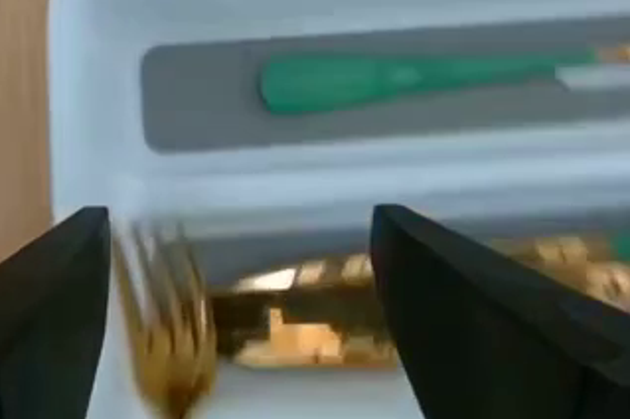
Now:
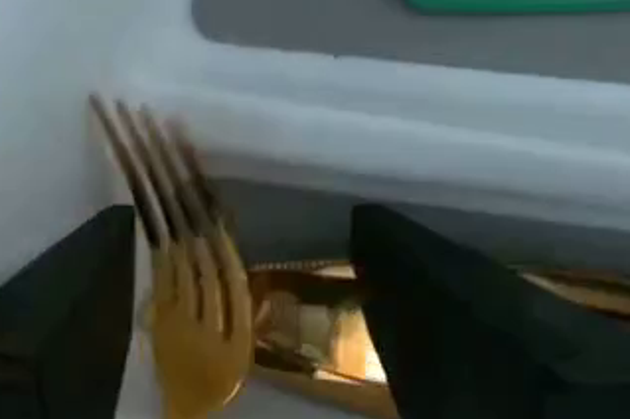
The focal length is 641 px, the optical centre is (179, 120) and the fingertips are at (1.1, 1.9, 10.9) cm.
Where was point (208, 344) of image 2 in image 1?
[183, 366]
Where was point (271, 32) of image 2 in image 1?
[195, 141]
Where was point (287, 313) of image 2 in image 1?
[240, 312]
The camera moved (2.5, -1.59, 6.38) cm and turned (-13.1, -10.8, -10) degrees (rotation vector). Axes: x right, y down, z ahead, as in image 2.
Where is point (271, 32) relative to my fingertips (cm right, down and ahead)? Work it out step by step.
Same point in image 1: (195, 141)
Lens distortion: small
With the camera's turn undone = (195, 141) rotated by (13.1, 10.8, 10) degrees = (328, 5)
Shift in x = 328 - 271 = 57 px
Pixels from centre = 328 - 179 = 149 px
Depth = (focal length * move right - pixels from centre * move ahead) / shift = (641 * 2.5 - 149 * 6.38) / 57 = (1602.5 - 950.62) / 57 = 651.88 / 57 = 11.4 cm
Right of the camera = (x - centre x) * depth / focal length = (271 - 179) * 11.4 / 641 = 1.6 cm
Down from the camera = (y - centre y) * depth / focal length = (32 - 120) * 11.4 / 641 = -1.6 cm
Offset = (right, down, depth) - fingertips = (1.6, -1.6, 11.4) - (1.1, 1.9, 10.9) = (0.5, -3.5, 0.5) cm
Between the fingers? no
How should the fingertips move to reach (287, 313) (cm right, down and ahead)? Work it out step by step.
Same point in image 1: (240, 312)
Lens distortion: small
With the camera's turn undone = (240, 312) rotated by (13.1, 10.8, 10) degrees = (338, 182)
Shift in y = 182 - 313 = -131 px
Pixels from centre = 182 - 120 = 62 px
Depth = (focal length * move down - pixels from centre * move ahead) / shift = (641 * (-1.59) - 62 * 6.38) / (-131) = (-1019.19 - 395.56) / (-131) = -1414.75 / (-131) = 10.8 cm
Right of the camera = (x - centre x) * depth / focal length = (287 - 179) * 10.8 / 641 = 1.8 cm
Down from the camera = (y - centre y) * depth / focal length = (313 - 120) * 10.8 / 641 = 3.3 cm
Offset = (right, down, depth) - fingertips = (1.8, 3.3, 10.8) - (1.1, 1.9, 10.9) = (0.7, 1.4, -0.1) cm
Between the fingers? maybe
